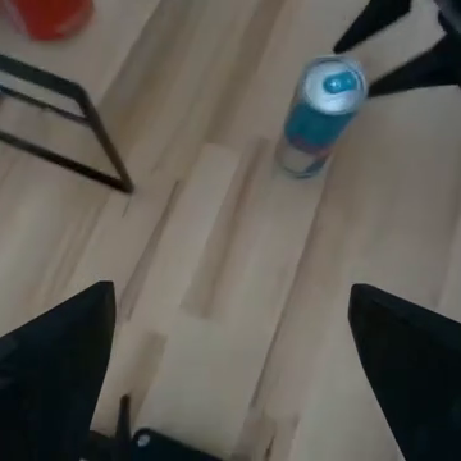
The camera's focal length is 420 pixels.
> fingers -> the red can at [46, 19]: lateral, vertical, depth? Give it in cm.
12.2 left, then 9.9 up, then 22.5 forward
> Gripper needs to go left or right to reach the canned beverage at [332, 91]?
right
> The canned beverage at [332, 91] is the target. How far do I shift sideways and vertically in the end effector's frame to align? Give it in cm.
8.4 right, then 5.1 up
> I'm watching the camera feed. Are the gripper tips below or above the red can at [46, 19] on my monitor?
below
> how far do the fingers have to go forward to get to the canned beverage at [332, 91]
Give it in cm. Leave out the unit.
23.0
